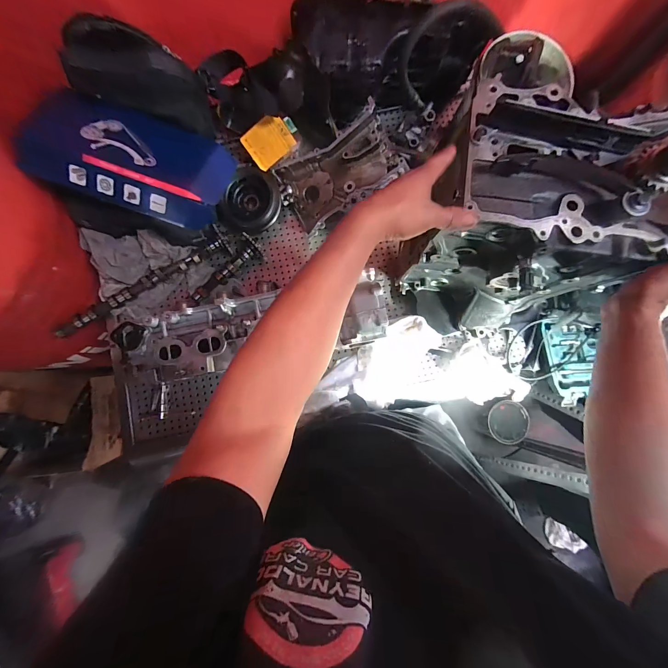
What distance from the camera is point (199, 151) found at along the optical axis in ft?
2.206

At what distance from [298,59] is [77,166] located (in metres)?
0.467

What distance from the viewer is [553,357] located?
0.700 meters

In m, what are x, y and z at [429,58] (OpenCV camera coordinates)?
(0.200, -0.577, 0.617)

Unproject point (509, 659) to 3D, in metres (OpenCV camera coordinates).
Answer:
(0.114, 0.212, 0.191)

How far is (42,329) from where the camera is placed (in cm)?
65.8

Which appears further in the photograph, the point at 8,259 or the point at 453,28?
the point at 453,28

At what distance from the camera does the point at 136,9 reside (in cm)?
58.6

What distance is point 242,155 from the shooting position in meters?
0.741

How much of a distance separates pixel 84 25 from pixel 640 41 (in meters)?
1.222

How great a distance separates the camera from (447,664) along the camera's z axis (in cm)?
20.3

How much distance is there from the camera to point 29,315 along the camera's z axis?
0.612 meters

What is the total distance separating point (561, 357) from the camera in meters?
0.696

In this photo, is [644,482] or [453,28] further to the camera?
[453,28]

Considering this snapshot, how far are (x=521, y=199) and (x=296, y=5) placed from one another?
63.1 centimetres

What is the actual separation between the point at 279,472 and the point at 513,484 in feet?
3.746

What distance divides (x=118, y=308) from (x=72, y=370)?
0.686 metres

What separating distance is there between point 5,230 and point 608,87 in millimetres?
1450

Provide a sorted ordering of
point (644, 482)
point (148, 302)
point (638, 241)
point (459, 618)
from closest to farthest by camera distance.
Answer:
point (459, 618)
point (644, 482)
point (638, 241)
point (148, 302)

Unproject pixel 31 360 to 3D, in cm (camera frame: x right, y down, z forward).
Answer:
(-70.7, 6.2, 68.8)

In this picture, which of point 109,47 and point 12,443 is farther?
point 12,443

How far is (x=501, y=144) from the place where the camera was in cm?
34.9

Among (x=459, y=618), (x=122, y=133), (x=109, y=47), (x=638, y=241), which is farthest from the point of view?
(x=122, y=133)
